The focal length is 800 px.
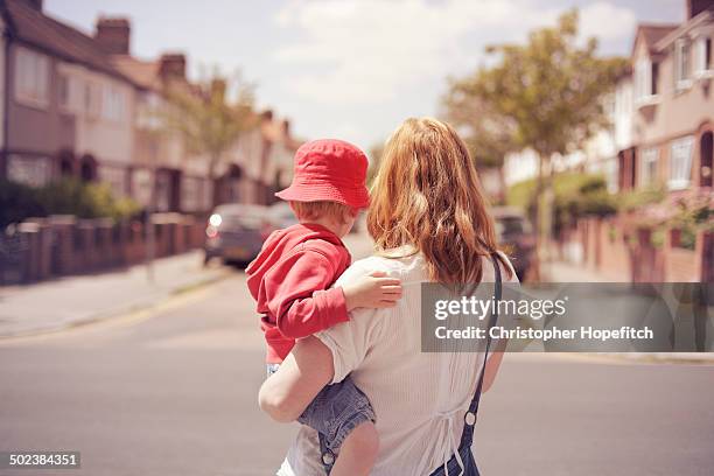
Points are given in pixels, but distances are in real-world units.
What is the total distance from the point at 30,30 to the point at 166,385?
19.2m

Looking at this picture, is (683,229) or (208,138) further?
(208,138)

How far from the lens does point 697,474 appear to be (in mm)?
4512

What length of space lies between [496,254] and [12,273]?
15.5 meters

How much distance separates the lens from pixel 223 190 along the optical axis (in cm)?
4612

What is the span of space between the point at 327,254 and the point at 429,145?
0.39m

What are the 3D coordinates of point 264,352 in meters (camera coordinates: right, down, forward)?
(-1.06, 1.31, 9.14)

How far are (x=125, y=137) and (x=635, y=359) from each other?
25.5 metres

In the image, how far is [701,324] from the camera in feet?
10.3

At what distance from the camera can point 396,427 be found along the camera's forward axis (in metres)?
2.10

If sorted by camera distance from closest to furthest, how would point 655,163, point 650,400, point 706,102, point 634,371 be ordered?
point 650,400 → point 634,371 → point 706,102 → point 655,163

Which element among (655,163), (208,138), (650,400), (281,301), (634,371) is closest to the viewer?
(281,301)

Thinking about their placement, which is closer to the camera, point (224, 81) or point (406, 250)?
point (406, 250)

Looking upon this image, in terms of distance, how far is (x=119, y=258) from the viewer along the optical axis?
69.1 feet

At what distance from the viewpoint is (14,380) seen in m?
7.05

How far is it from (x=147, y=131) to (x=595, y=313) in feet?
104

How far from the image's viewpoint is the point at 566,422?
5.79m

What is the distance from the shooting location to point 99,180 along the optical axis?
1126 inches

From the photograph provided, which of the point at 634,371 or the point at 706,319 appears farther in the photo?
the point at 634,371

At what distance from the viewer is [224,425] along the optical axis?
5.70 metres

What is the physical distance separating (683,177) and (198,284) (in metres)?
11.6

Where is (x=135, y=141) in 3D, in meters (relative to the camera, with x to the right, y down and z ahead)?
(-8.86, -3.86, 32.03)

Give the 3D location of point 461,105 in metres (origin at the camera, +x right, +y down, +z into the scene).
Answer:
(4.88, -6.18, 37.34)
